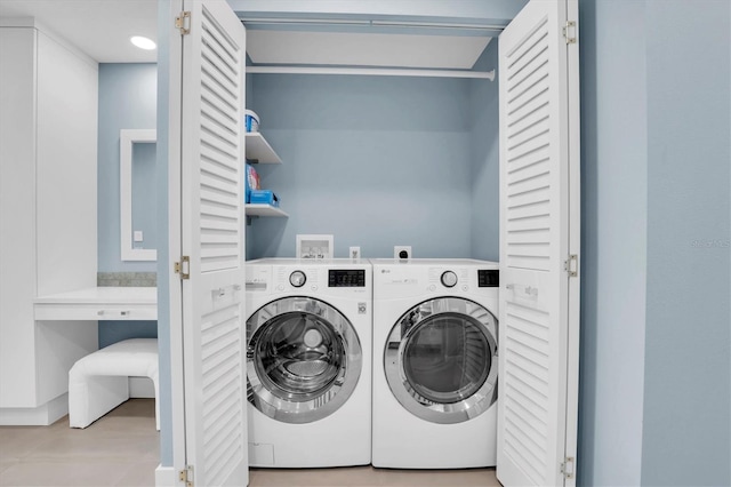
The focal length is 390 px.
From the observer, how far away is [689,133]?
1154 millimetres

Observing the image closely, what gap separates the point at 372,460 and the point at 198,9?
2030mm

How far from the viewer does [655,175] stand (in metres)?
1.14

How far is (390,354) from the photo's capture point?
6.06 ft

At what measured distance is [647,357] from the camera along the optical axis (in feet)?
3.76

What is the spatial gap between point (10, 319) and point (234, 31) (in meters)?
2.09

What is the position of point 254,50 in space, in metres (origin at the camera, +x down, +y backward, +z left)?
(-1.21, -2.46, 0.70)

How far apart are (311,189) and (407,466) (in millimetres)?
1765

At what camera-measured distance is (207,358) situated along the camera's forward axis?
1.43 meters

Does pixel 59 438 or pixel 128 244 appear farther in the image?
pixel 128 244

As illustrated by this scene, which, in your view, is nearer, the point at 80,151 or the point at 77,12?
the point at 77,12

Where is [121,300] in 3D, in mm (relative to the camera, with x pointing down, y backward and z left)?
(332, -2293, 1433)

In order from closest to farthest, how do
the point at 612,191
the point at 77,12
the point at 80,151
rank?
the point at 612,191
the point at 77,12
the point at 80,151

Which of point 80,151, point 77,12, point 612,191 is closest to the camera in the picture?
point 612,191

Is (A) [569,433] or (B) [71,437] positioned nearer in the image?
(A) [569,433]

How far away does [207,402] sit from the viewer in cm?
143

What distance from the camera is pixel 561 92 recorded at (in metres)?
1.37

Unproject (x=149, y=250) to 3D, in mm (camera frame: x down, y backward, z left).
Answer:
(53, -2791, 1548)

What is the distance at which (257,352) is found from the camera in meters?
1.84

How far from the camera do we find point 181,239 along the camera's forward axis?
1300mm

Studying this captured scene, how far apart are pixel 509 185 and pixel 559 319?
2.09ft

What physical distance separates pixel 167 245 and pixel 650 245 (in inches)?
68.5

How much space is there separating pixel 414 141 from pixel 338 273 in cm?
129
